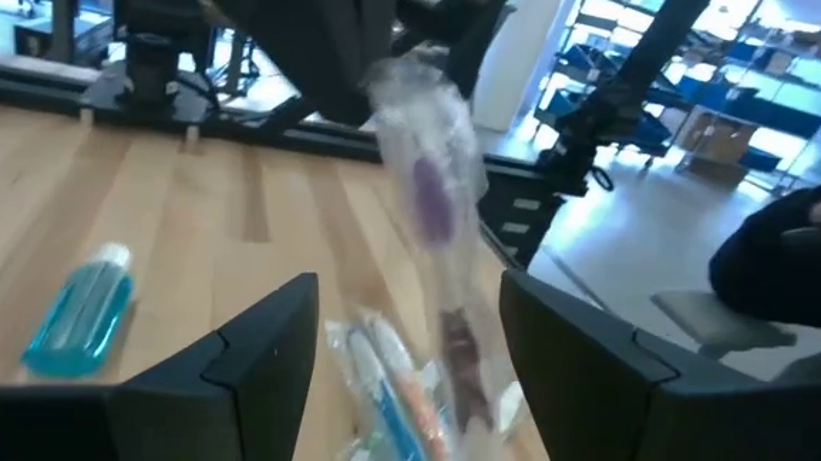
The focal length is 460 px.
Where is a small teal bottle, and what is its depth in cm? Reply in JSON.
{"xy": [64, 354], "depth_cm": 22.1}
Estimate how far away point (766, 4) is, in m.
4.057
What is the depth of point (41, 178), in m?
0.372
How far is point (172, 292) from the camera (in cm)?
29.9
